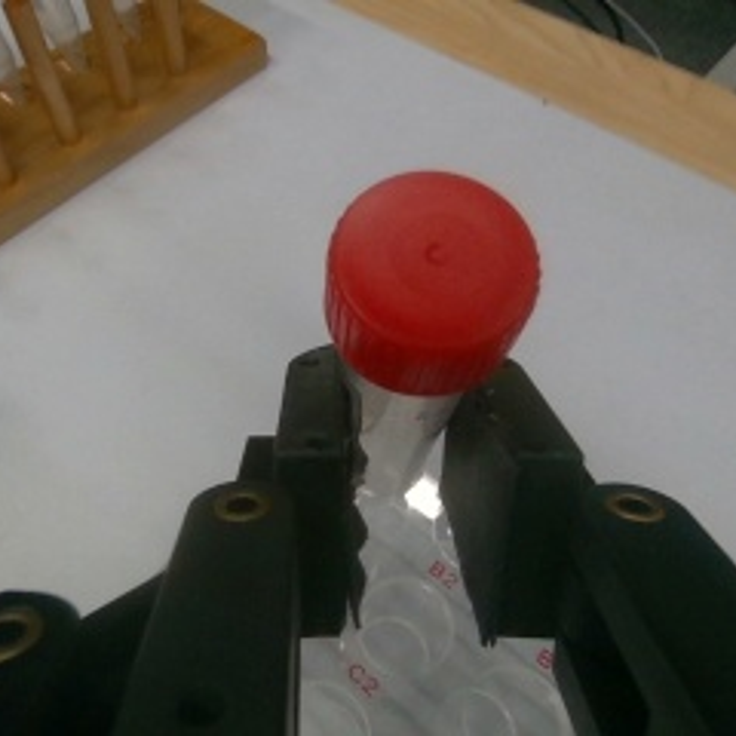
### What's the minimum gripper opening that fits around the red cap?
0.6 inches

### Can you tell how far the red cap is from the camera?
2.1 inches

